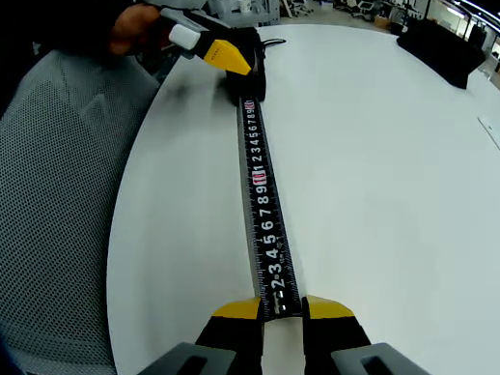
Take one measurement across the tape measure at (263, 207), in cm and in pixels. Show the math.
True size ≈ 2.5 cm
Opposite edges: (245, 211), (279, 204)
Size in pixels = √((279 - 245)² + (211 - 204)²) = 35 px
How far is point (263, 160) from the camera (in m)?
0.163
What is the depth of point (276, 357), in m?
0.109
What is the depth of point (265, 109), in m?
0.218
